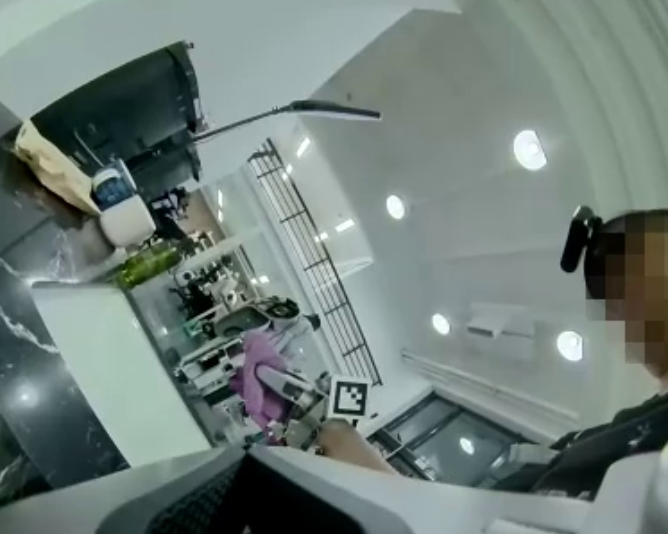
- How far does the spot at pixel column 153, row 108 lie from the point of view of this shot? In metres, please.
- 0.955 metres
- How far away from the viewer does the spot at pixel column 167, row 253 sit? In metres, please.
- 0.477 metres
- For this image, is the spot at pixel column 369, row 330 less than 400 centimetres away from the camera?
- no
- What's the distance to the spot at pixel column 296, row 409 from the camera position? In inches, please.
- 16.1 inches
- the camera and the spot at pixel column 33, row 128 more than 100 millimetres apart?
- yes
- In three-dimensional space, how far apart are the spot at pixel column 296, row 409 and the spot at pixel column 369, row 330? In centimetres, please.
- 696.5 centimetres
